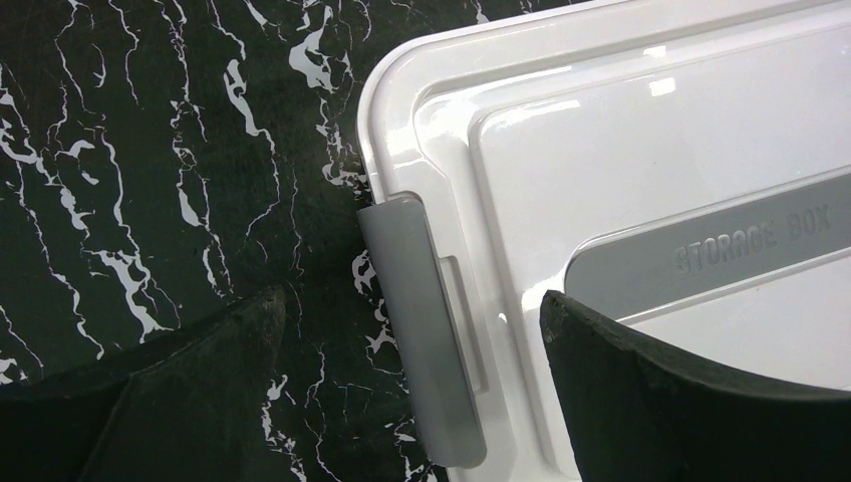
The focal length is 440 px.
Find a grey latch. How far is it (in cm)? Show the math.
Pixel: (394, 225)
Edge pixels: (398, 342), (451, 328)
Span in the image = sqrt((451 - 398)**2 + (342 - 328)**2) = 55 px
Actual span ~ 2.1 cm
Depth = focal length * actual span / span in the image = 440 * 2.1 / 55 = 16.8 cm
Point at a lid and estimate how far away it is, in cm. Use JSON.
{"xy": [610, 136], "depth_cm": 16.9}
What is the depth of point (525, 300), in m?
0.166
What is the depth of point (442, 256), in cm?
16.1
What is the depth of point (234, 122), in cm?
29.2
